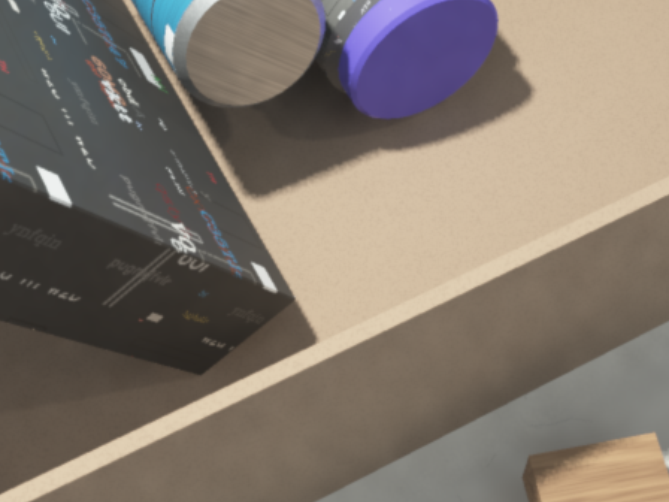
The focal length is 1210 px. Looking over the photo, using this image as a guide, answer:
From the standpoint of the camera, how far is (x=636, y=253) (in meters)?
0.432

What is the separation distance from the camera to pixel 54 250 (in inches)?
15.13

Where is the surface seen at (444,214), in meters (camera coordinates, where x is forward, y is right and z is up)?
(0.540, 0.049, 0.016)

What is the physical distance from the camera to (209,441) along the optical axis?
15.03 inches

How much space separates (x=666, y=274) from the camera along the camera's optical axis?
1.526 ft

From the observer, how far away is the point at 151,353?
46.6cm

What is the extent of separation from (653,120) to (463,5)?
0.116 m

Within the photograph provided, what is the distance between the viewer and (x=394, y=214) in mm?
541

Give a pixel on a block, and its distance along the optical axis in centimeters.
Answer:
[601, 496], 44.9 centimeters

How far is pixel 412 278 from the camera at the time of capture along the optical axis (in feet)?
1.717

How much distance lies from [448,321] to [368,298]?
0.402 ft

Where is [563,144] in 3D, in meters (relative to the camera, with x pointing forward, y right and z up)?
(0.559, 0.106, 0.050)

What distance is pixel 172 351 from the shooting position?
1.552ft
